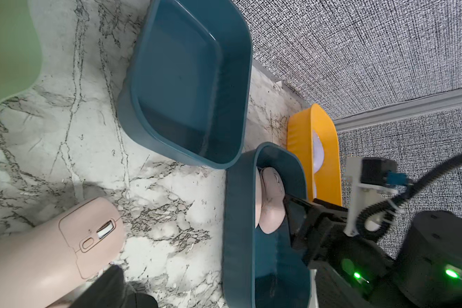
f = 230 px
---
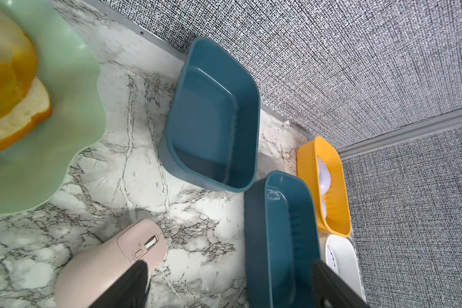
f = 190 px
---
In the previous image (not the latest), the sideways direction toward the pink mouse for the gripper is left.
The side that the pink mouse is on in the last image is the left.
